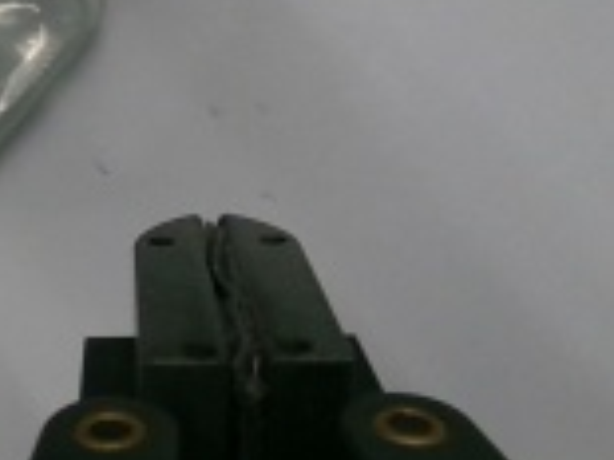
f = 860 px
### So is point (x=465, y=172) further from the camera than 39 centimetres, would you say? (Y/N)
N

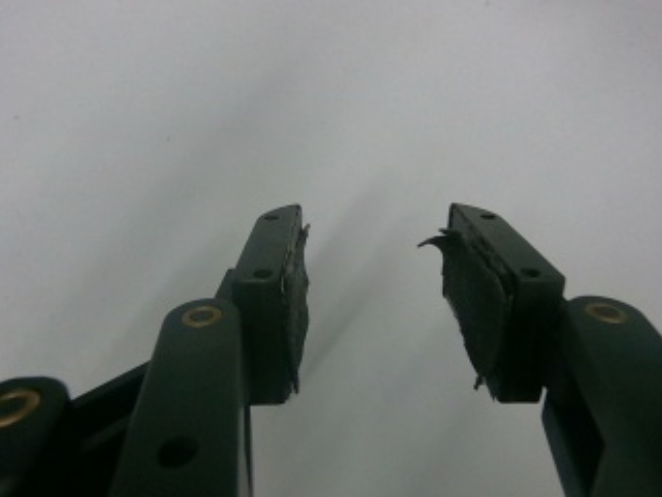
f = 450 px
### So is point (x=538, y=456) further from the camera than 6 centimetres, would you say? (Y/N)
Y

